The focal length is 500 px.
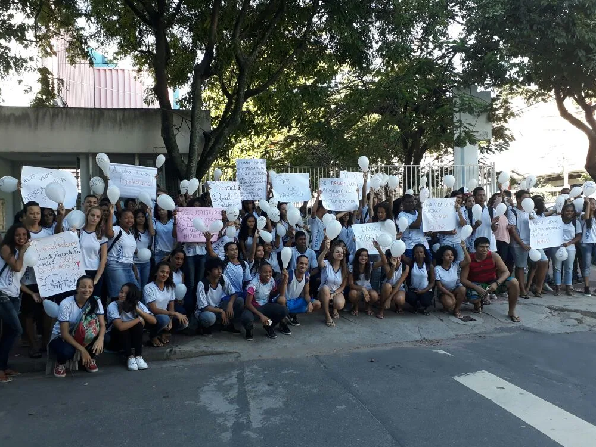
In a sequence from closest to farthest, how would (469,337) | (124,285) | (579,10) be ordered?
(124,285) < (469,337) < (579,10)

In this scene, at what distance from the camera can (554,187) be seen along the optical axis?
3232cm

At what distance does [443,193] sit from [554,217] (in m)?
2.81

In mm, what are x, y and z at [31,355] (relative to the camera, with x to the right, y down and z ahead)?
(-3051, 1510, 5679)

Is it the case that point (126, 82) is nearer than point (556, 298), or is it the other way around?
point (556, 298)

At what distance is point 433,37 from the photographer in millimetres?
12021

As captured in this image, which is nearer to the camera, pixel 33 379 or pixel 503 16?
pixel 33 379

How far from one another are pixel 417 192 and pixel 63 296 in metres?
7.40

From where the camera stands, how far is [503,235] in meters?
8.47

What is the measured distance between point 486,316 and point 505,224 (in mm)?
1802

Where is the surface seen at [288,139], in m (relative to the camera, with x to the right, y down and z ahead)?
(-0.28, -2.60, 15.28)

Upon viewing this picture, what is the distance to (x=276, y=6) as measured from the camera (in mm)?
9932

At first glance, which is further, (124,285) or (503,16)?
(503,16)

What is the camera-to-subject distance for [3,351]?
16.7 feet

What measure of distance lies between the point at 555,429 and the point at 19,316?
18.3 ft

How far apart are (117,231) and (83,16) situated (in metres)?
6.58

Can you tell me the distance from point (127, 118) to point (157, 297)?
6255mm

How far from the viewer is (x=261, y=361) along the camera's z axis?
5.74 meters

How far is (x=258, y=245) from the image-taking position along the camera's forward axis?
6.88 m

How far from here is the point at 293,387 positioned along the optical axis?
4.78 meters

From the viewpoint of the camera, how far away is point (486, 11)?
36.7 feet

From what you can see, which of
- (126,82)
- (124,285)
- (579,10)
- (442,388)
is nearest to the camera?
(442,388)

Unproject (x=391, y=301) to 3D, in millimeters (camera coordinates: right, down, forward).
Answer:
(1423, 1188, 7531)
